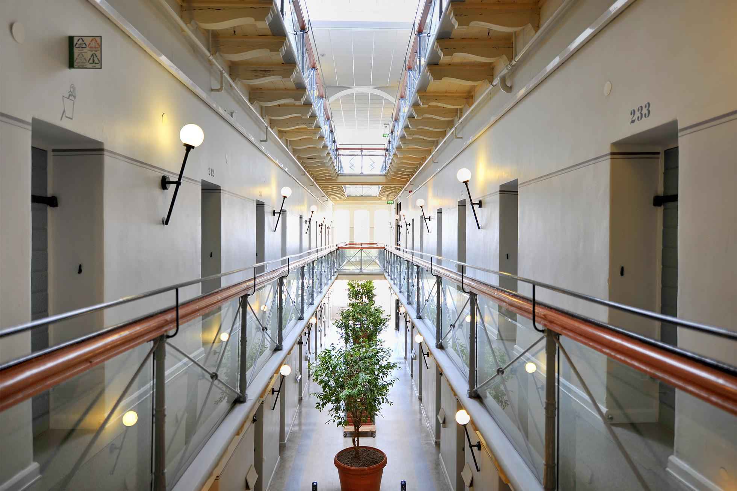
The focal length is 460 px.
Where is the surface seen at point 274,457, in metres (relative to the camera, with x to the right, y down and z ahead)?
(-1.18, 2.66, 5.70)

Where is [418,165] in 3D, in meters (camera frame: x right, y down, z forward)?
(1.36, -2.18, 12.39)

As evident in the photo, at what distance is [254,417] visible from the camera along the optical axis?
169 inches

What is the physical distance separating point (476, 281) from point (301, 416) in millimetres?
5834

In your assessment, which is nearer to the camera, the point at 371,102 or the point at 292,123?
the point at 292,123

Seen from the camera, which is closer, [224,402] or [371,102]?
[224,402]

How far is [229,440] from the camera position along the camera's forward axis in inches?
101

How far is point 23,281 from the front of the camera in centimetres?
219

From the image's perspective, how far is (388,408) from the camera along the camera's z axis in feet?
27.5

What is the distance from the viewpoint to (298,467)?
19.7 feet

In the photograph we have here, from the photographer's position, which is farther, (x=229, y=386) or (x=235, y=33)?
(x=235, y=33)

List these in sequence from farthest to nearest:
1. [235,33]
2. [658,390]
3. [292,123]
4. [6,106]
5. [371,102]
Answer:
[371,102]
[292,123]
[235,33]
[6,106]
[658,390]

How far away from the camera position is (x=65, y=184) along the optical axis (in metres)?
2.80

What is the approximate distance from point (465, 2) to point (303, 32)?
3.25 m

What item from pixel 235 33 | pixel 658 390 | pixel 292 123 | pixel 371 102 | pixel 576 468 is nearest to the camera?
pixel 658 390

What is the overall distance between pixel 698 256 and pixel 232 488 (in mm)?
3473

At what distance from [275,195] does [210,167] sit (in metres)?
3.67

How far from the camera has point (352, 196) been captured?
20984 mm

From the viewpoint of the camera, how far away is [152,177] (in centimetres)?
349

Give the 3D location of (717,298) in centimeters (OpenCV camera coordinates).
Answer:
(158, 24, 207)

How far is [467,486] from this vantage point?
165 inches

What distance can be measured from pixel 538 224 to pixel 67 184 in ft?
12.2

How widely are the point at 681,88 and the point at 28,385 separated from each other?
288 cm
